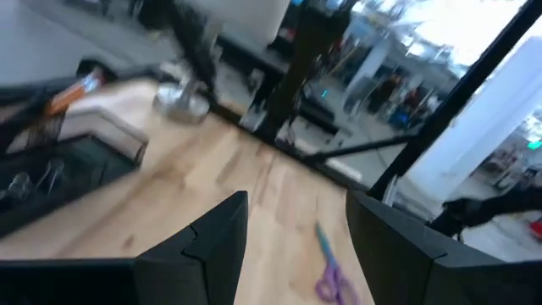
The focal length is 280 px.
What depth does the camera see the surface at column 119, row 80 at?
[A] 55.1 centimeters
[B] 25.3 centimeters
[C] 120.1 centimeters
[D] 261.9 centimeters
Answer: A
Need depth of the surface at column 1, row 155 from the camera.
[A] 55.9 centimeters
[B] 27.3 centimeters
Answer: B
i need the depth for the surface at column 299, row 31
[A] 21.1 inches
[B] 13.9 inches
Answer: A
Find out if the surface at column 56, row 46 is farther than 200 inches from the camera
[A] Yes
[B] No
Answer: B
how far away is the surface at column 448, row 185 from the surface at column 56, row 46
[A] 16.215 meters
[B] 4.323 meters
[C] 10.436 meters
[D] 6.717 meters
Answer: B
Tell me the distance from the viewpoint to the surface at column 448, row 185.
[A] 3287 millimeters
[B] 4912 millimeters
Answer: A
